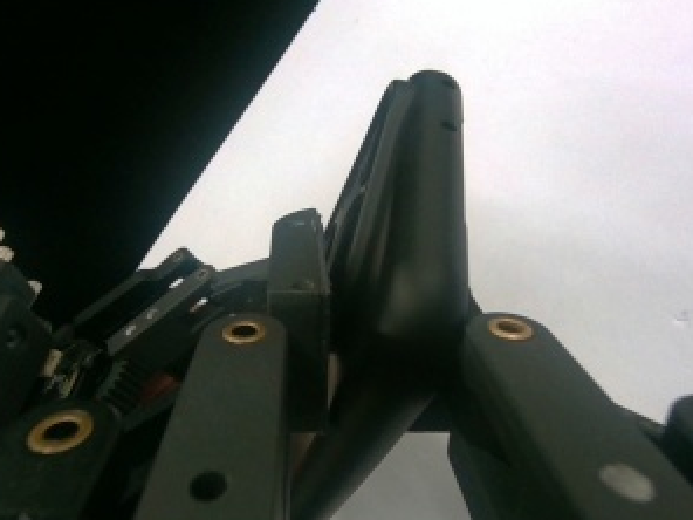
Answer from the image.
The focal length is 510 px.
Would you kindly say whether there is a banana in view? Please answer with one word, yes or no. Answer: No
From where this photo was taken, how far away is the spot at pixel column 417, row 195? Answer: Roughly 0.095m
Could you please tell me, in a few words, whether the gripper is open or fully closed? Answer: Partly open
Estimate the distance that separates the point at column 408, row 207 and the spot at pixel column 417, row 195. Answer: Roughly 0.004m
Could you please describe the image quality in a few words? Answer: Slightly blurry and grainy
